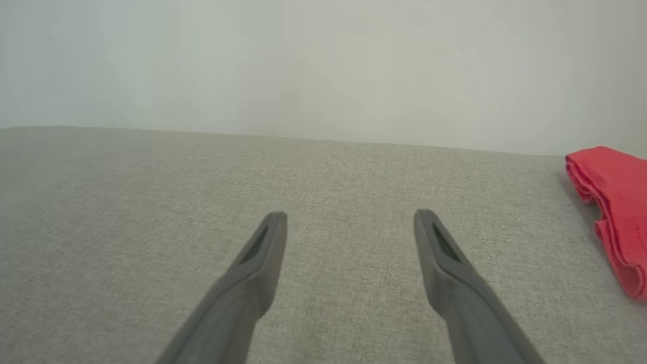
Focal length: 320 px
The estimated depth of the surface at (128, 9) from the camera is 20.9 inches.
From the lens, the surface at (238, 86) is about 21.0 inches away.
From the viewpoint of this photo, the surface at (302, 170) is 11.6 inches away.
By my estimate, the surface at (634, 236) is 6.2 inches from the camera.
From where the picture was taken, the surface at (350, 340) is about 5.7 inches away.
The surface at (78, 210) is at a depth of 10.2 inches.
In this image, the depth of the surface at (523, 58) is roughly 15.4 inches.
